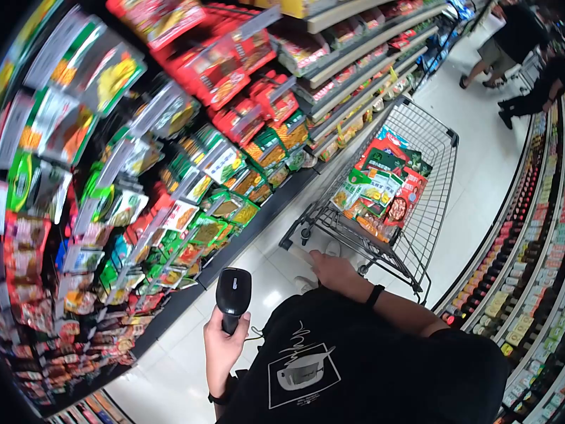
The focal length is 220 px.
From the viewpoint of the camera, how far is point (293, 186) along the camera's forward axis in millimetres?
1492

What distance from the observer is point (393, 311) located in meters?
0.426

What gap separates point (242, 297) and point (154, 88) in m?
0.440

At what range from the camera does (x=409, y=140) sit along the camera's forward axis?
40.30 inches

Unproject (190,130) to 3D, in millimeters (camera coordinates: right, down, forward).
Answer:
(-375, -326, 776)

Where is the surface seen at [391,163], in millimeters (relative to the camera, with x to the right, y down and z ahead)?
(512, -234, 917)

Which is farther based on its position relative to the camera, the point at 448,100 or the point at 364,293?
the point at 448,100

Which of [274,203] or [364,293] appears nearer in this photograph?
[364,293]

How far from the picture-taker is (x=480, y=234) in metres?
1.310

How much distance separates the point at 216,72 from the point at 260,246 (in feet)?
4.414

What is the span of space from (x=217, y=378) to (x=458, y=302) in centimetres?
172.6

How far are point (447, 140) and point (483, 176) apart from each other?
46.48 inches

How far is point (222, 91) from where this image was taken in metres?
0.432

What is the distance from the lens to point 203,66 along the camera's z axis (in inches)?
13.49

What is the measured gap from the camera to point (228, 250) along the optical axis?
5.004 ft

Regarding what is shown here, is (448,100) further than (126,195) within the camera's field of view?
Yes

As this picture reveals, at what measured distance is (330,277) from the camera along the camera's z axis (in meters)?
0.546

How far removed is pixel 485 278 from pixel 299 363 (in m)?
1.738

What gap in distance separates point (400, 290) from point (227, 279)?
57.74 inches

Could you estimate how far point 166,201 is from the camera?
582mm

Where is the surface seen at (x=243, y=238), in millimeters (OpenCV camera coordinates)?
(-274, 187, 1511)
